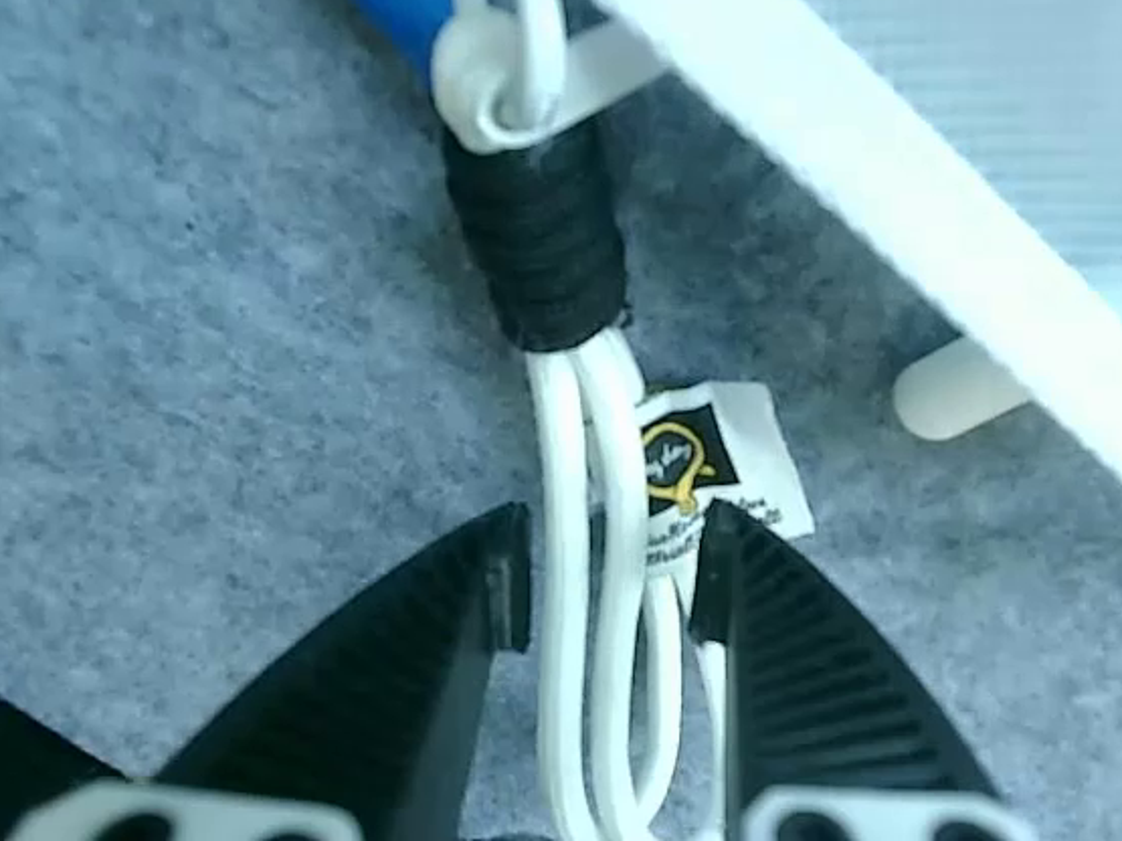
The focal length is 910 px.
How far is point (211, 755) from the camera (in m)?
0.080
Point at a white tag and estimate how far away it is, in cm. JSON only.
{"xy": [712, 435], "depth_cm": 12.9}
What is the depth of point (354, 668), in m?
0.094
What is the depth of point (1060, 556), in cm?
13.8
